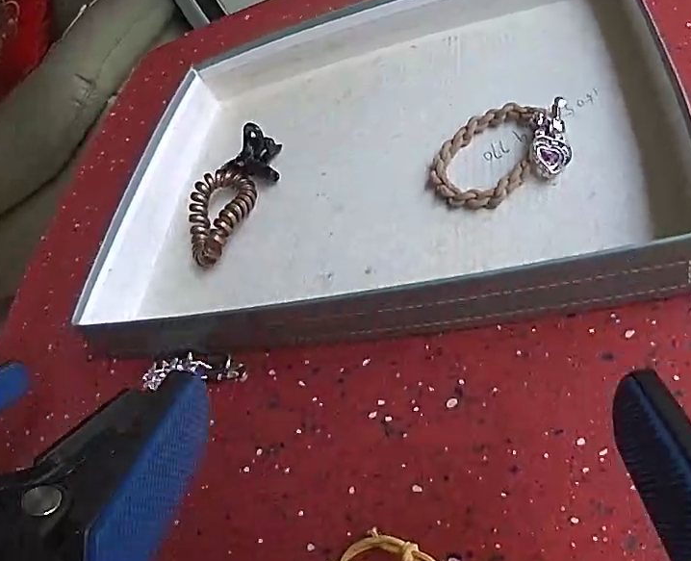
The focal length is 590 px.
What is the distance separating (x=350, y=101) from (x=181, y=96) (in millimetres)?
125

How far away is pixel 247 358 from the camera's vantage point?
0.870 ft

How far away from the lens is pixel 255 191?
0.317m

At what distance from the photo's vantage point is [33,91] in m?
0.936

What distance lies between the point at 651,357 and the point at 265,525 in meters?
0.154

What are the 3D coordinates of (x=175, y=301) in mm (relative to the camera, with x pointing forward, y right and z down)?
(308, -91, 12)

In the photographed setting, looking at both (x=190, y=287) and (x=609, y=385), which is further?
(x=190, y=287)

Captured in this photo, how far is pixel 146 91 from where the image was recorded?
50.7 centimetres

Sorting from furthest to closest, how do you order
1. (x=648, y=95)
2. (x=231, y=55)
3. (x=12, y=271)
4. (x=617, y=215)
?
1. (x=12, y=271)
2. (x=231, y=55)
3. (x=648, y=95)
4. (x=617, y=215)

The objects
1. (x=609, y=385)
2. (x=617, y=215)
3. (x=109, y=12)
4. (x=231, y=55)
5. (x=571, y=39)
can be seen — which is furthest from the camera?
(x=109, y=12)

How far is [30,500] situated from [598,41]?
0.303 meters

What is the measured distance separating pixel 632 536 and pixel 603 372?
0.058m

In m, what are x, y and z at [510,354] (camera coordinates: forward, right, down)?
(0.207, 0.059, 0.027)

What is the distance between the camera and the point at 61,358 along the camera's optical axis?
340mm

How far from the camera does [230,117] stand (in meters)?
0.391

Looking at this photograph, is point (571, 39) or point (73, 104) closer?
point (571, 39)

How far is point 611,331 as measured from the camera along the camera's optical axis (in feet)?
0.629

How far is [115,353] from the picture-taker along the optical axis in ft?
0.986

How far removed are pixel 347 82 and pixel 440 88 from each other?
6.9 centimetres

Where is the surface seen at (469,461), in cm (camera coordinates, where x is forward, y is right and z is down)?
(19.3, 4.1, 6.2)

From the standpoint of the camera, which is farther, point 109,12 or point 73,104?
point 109,12

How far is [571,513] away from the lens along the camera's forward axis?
166 mm

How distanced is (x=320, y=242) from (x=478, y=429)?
0.398 ft
